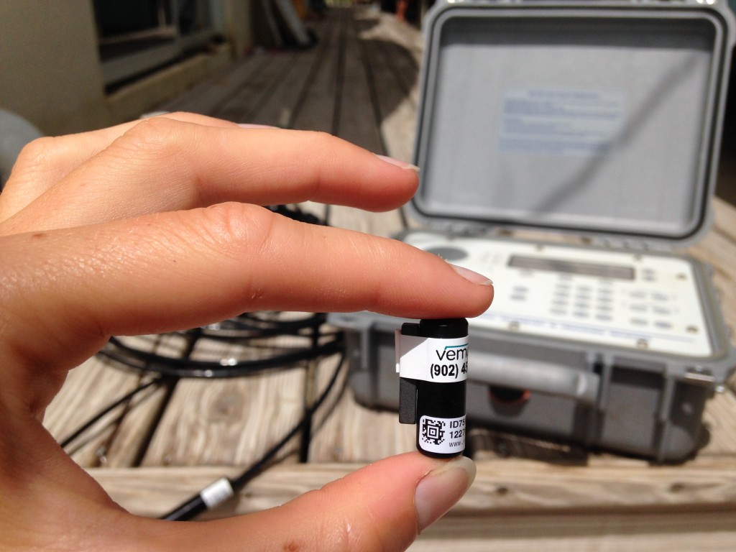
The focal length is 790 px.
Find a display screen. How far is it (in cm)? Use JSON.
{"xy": [572, 267], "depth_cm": 74.3}
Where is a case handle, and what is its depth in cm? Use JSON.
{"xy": [534, 376], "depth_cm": 60.5}
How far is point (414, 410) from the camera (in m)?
0.427
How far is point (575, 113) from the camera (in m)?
0.812
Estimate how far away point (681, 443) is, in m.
0.611
